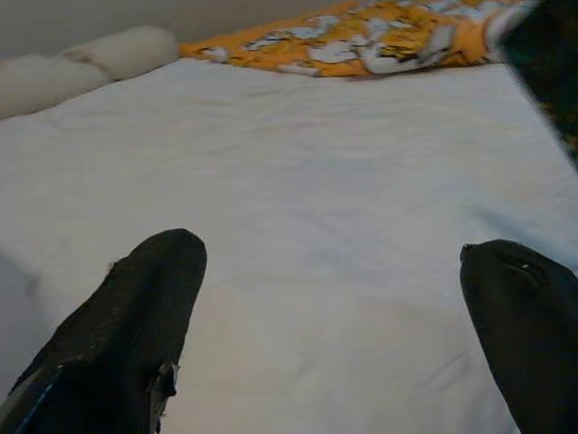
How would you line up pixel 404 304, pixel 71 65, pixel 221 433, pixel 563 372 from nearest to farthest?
pixel 563 372 < pixel 221 433 < pixel 404 304 < pixel 71 65

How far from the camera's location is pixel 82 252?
0.460 metres

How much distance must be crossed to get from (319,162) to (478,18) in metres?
0.546

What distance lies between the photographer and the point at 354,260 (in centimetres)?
39.3

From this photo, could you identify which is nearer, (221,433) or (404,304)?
(221,433)

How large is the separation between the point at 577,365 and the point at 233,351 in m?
0.285

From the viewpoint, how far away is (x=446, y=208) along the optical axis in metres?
0.448

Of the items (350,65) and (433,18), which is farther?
(433,18)

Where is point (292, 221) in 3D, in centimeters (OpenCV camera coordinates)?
(0.4, 0.6, 45.8)

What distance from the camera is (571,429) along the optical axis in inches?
2.45

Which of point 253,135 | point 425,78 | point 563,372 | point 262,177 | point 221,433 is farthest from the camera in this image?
point 425,78

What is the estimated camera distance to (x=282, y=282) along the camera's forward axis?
1.241 feet

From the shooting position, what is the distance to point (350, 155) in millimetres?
576

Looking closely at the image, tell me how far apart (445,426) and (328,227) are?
219mm

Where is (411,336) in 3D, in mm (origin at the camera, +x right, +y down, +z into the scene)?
(98, 96, 321)

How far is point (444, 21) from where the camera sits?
1120 mm

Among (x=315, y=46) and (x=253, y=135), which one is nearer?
(x=253, y=135)

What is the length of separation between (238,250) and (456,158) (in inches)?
12.49

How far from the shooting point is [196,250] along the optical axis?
101mm

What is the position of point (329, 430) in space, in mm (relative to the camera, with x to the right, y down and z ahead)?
(27, 144, 270)

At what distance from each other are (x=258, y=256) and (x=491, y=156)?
1.115ft

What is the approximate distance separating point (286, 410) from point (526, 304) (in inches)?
9.47

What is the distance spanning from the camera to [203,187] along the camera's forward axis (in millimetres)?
553
